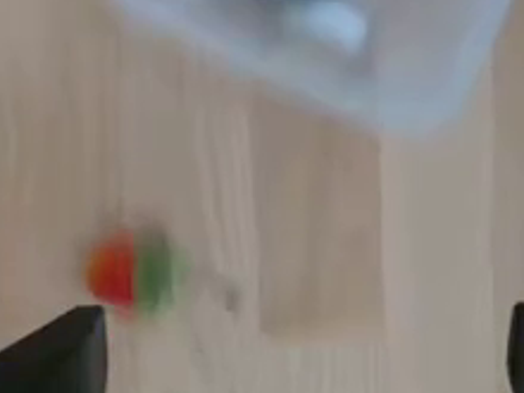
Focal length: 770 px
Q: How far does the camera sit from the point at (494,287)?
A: about 30.6 centimeters
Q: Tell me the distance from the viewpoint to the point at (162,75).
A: about 26.2 centimeters
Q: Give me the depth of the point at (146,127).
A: about 26.2 centimeters
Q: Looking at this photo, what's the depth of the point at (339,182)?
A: about 28.3 centimeters
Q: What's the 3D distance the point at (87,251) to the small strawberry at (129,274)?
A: about 1.9 centimeters
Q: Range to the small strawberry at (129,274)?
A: about 25.4 centimeters
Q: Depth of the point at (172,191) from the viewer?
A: about 26.8 centimeters
